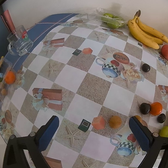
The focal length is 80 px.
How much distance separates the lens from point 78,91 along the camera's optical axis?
0.195 m

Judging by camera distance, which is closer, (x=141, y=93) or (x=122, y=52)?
(x=141, y=93)

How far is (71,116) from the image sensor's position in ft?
0.568

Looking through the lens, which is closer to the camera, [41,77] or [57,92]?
[57,92]

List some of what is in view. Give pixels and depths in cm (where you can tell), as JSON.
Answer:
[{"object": "brown fruit", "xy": [115, 121], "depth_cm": 14.3}, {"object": "plum", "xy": [145, 108], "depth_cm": 14.7}, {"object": "glass mug", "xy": [19, 41]}]

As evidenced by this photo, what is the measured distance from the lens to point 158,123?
0.142 meters

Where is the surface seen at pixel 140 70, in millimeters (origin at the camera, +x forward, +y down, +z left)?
(208, -44, -164)

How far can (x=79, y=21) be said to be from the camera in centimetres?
33.2

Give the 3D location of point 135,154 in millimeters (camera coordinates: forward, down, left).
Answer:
(120, 169, -119)

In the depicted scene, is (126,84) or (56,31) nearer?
(126,84)

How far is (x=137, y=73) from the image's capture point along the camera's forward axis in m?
0.204

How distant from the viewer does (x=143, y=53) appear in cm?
23.0

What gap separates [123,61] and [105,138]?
0.211 metres

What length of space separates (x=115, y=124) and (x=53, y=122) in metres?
0.114

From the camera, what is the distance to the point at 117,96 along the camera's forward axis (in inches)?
7.21

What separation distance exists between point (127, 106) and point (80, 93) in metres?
0.113

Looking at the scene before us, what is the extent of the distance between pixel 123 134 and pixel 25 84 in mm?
298

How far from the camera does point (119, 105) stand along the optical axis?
6.89 inches
